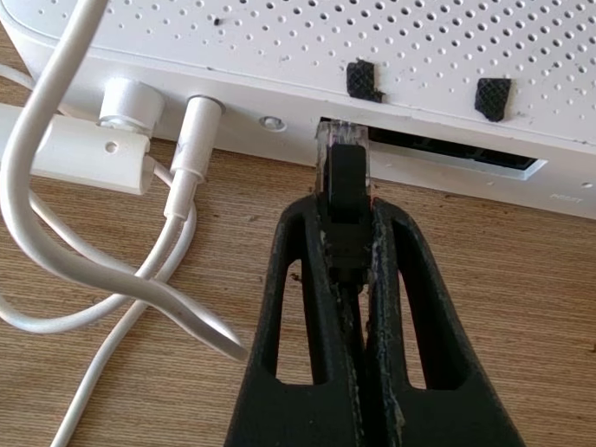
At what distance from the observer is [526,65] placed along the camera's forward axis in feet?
0.46

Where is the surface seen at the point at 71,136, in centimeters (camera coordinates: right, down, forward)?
(-5.2, -2.0, 12.9)

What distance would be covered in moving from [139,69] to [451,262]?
0.10m

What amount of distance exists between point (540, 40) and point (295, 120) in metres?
0.07

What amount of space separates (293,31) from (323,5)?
0.01 meters

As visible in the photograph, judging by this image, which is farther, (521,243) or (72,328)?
(521,243)

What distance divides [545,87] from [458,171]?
2.9 cm

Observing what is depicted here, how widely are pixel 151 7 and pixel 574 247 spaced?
135 millimetres

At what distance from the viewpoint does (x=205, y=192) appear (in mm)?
162

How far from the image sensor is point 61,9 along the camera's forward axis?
13.3 cm

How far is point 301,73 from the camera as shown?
0.14m

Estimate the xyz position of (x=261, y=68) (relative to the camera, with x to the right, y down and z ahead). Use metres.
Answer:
(-0.009, -0.036, 0.134)

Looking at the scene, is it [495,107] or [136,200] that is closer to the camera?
[495,107]

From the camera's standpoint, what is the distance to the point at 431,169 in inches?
6.12

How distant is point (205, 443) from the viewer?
139 mm

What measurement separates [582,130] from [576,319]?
0.06m

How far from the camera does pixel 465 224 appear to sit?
167 mm

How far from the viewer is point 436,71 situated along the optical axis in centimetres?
13.8

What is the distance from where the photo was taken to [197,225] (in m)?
0.16

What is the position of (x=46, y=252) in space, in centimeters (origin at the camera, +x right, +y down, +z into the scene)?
(-3.0, 0.4, 6.8)
